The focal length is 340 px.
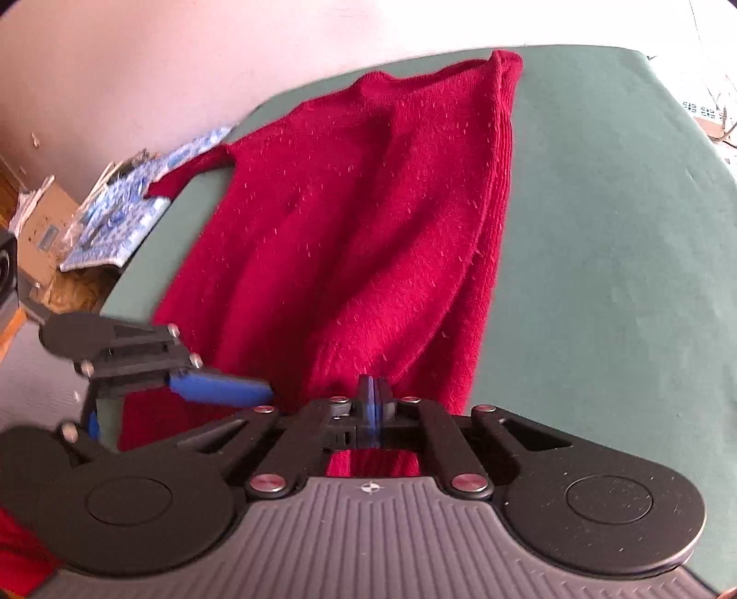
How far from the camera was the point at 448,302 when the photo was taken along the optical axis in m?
0.17

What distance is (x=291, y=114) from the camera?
1.506 feet

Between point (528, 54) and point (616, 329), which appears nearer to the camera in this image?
point (616, 329)

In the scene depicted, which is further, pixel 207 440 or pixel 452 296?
pixel 452 296

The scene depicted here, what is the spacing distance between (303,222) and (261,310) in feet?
0.29

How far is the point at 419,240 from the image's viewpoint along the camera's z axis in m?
0.19

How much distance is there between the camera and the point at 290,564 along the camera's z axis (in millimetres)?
38

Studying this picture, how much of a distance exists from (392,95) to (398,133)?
0.500ft

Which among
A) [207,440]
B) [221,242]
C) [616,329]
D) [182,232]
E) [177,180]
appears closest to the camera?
[207,440]

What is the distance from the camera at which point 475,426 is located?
0.269 ft

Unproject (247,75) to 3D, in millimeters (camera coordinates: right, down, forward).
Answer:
(-281, -529, 615)

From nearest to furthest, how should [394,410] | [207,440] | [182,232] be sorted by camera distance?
[207,440] → [394,410] → [182,232]

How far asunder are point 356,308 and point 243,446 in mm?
107

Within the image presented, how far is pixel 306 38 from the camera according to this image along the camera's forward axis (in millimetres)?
514

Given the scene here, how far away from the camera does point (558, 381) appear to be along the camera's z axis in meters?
0.15

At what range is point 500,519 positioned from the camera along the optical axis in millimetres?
47

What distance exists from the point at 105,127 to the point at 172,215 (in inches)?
36.06

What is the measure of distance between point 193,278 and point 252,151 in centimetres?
22.3

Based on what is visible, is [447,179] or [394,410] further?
[447,179]

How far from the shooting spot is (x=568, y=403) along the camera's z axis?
5.53 inches

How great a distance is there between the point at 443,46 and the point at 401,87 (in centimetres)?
20.7

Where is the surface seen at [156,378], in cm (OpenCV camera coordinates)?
(-11.7, 3.9, 15.7)

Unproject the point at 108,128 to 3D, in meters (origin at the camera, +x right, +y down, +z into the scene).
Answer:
(-0.941, -0.637, 0.826)
